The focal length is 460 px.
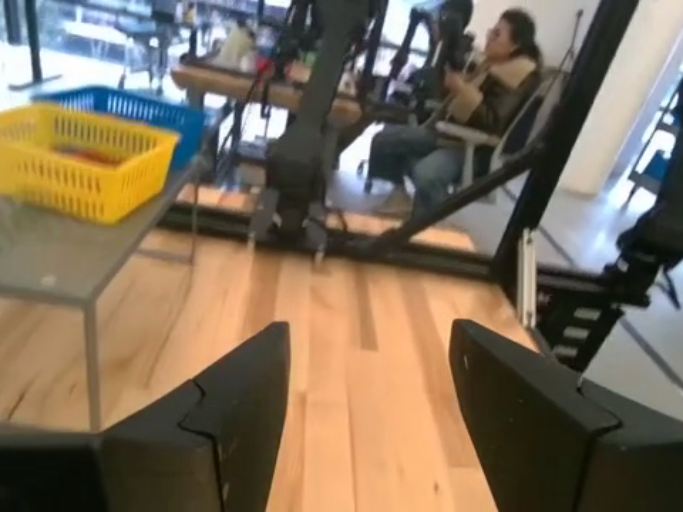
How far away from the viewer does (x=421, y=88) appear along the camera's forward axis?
2.367 m

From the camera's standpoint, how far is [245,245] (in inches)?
28.32

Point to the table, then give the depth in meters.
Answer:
(261, 91), 1.839 meters

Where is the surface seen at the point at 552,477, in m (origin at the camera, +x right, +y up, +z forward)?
(0.031, -0.032, 0.067)

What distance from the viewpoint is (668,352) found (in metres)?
2.449

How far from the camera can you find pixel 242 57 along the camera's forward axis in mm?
2006

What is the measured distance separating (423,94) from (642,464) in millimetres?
2494

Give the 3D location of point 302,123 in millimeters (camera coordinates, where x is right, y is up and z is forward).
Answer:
(-58, 195, 678)

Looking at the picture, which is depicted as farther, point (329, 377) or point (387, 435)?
point (329, 377)

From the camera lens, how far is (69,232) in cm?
36.4

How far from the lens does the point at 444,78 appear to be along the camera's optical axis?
226.8 centimetres

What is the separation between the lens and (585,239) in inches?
131.97

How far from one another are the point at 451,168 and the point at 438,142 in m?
0.159

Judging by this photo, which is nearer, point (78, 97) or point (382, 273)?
point (78, 97)

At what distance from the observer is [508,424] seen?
3.14 inches

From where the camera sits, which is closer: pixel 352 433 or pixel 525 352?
pixel 525 352

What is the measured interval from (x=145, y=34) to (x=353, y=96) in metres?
2.283

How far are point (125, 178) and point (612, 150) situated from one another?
442.7 cm
